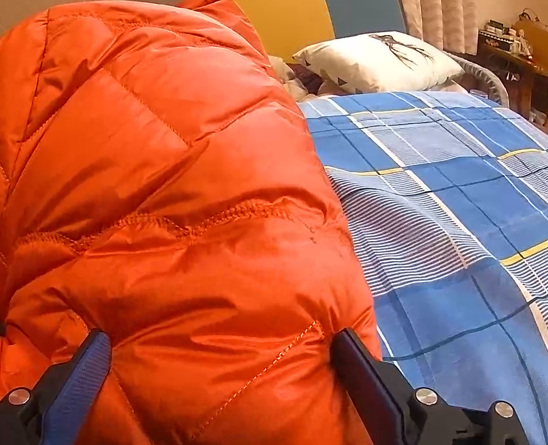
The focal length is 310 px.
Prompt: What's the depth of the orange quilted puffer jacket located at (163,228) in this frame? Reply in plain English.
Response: The orange quilted puffer jacket located at (163,228) appears at a camera distance of 4.1 inches.

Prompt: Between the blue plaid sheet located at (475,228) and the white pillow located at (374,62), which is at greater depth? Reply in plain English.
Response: Comparing the blue plaid sheet located at (475,228) with the white pillow located at (374,62), the object at greater depth is the white pillow.

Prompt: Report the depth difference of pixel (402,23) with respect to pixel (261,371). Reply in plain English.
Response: Taking pixel (261,371) as the reference, pixel (402,23) is farther away by 37.7 inches.

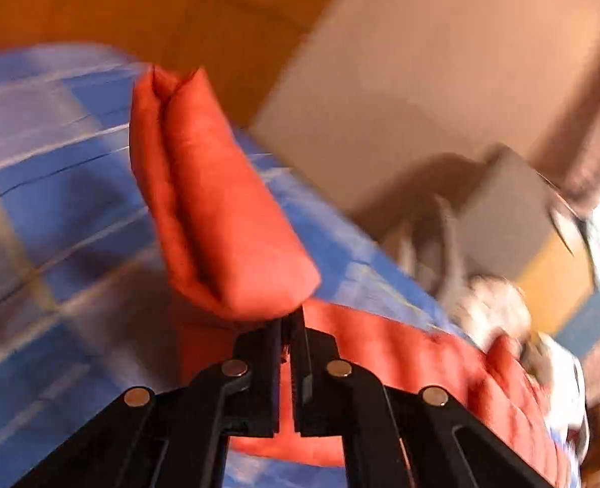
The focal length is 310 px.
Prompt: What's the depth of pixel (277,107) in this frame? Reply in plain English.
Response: Pixel (277,107) appears at a camera distance of 53.0 inches.

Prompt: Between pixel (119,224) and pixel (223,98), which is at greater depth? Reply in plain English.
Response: Comparing pixel (119,224) with pixel (223,98), the object at greater depth is pixel (223,98).

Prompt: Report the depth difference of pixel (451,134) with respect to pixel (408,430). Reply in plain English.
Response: Taking pixel (408,430) as the reference, pixel (451,134) is farther away by 42.5 inches.

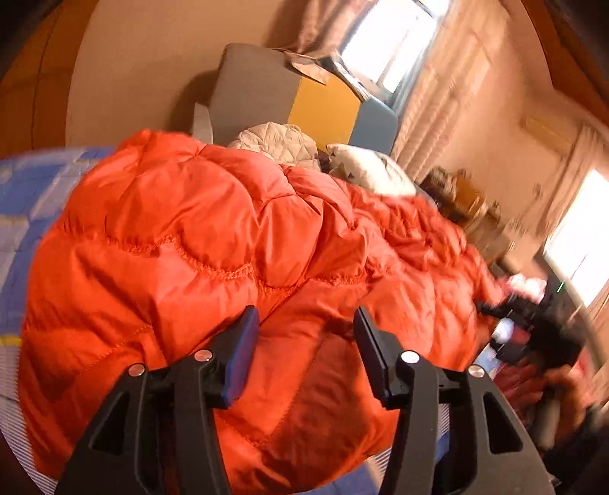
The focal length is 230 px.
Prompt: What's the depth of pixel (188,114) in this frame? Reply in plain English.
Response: Pixel (188,114) appears at a camera distance of 39.2 inches.

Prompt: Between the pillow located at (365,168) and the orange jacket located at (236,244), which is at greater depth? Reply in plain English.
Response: Comparing the pillow located at (365,168) with the orange jacket located at (236,244), the object at greater depth is the pillow.

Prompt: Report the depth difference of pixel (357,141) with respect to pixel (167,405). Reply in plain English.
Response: Taking pixel (167,405) as the reference, pixel (357,141) is farther away by 44.9 inches.

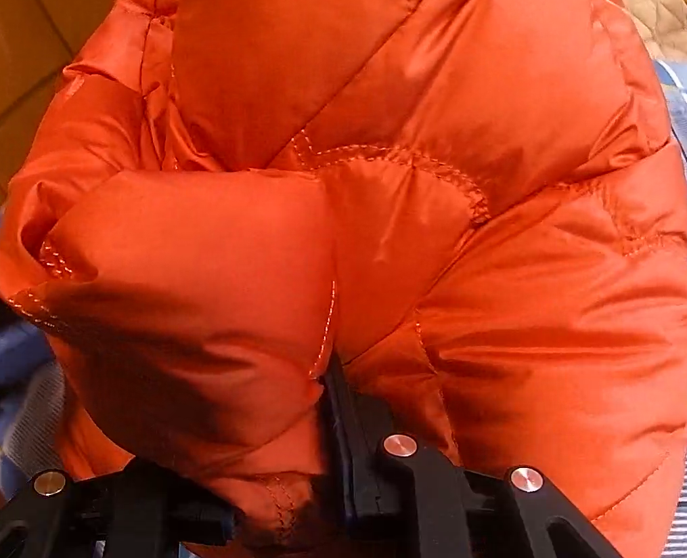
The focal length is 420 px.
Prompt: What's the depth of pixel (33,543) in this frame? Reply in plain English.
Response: Pixel (33,543) appears at a camera distance of 1.7 inches.

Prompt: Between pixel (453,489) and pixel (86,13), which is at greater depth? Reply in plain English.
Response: Comparing pixel (453,489) with pixel (86,13), the object at greater depth is pixel (86,13).

